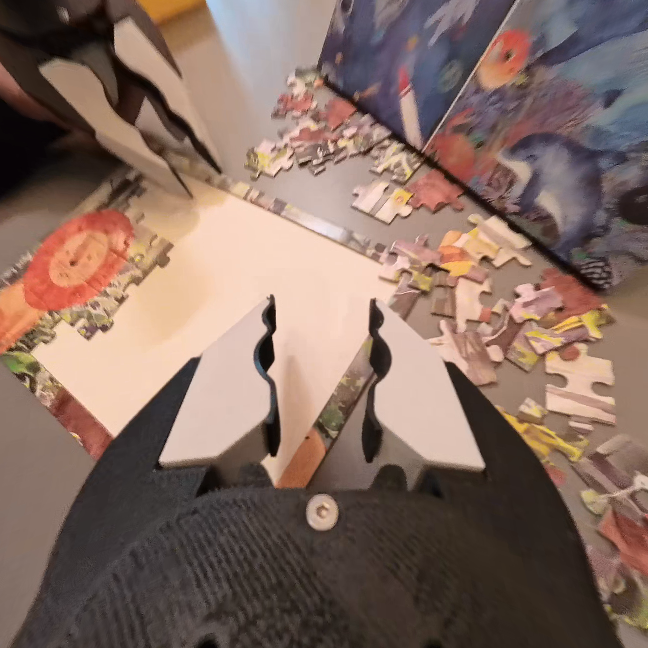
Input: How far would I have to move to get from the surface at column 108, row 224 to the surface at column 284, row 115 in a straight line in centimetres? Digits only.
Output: 18.9
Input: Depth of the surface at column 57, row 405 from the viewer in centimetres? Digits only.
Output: 18.4
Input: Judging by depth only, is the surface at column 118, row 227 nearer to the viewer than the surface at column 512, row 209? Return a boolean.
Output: False
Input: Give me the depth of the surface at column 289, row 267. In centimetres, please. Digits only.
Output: 19.8
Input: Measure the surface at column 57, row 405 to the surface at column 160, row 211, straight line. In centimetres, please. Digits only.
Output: 16.5
